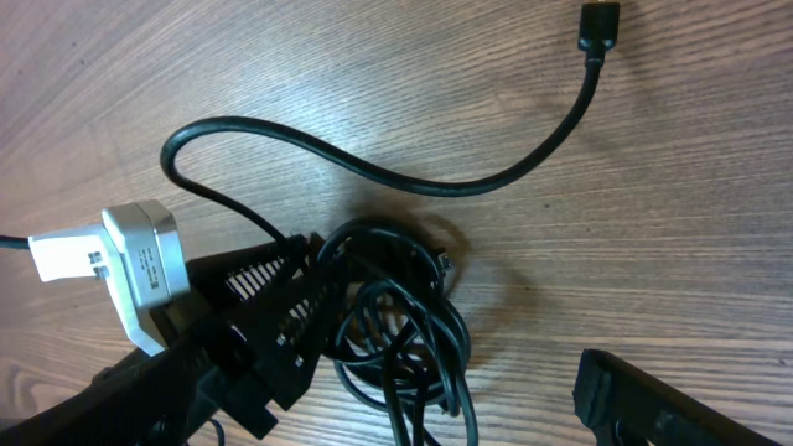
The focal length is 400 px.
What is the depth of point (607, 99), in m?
0.185
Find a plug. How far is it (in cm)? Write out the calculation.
Pixel: (596, 41)
Edge pixels: (580, 31), (616, 34)
Size in the image = sqrt((616 - 580)^2 + (34 - 31)^2) = 36 px
Actual size: about 1.4 cm
Distance = focal length * actual size / size in the image = 400 * 1.4 / 36 = 15.6 cm
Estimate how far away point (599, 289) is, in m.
0.203
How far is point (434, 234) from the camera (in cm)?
24.1
